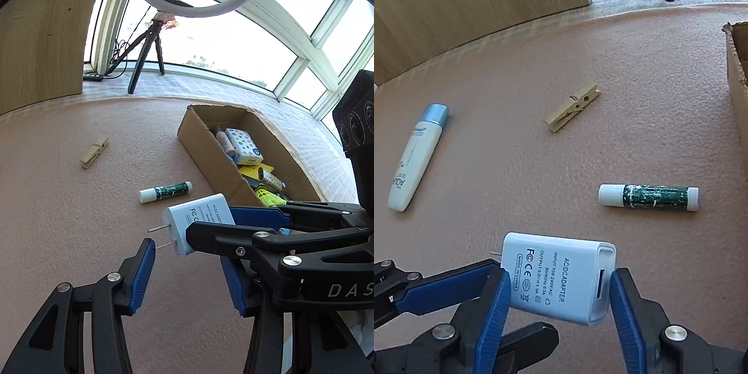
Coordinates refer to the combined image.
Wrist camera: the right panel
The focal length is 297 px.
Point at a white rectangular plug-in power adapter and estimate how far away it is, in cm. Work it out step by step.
Location: (557, 280)
Opposite edges: (551, 317), (561, 237)
Size in the image = sqrt((561 - 551)^2 + (317 - 237)^2) = 81 px
True size: about 3.3 cm
Depth = focal length * true size / size in the image = 297 * 3.3 / 81 = 12.1 cm
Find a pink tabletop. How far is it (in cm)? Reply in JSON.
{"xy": [509, 107], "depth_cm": 31.6}
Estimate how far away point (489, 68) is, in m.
0.37
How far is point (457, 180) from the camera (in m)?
0.30
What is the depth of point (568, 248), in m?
0.12
